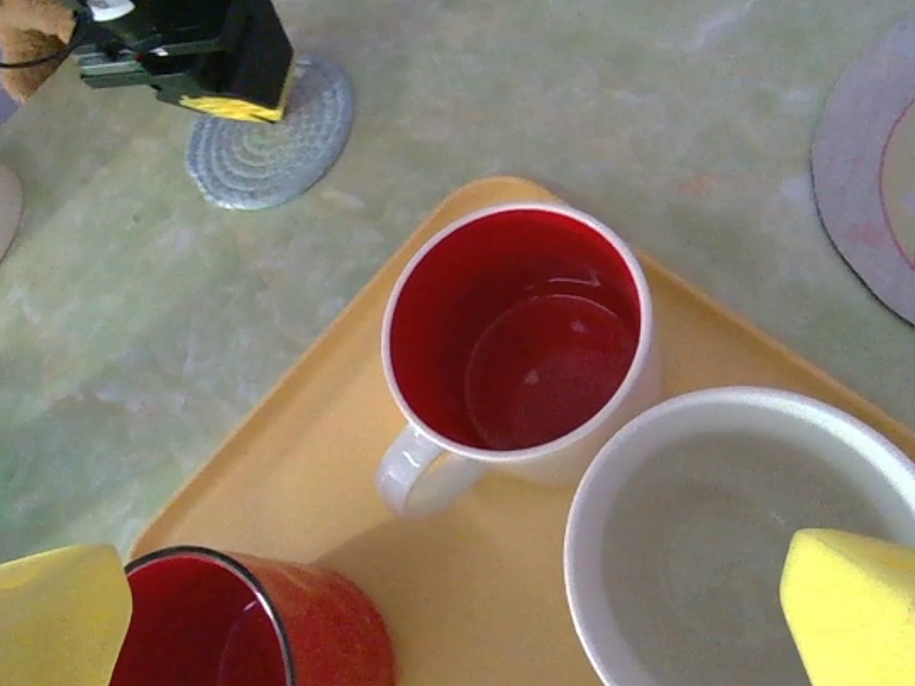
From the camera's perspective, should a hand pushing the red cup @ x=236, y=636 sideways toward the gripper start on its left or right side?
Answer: left
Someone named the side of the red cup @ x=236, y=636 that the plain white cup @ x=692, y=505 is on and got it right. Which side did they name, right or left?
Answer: right
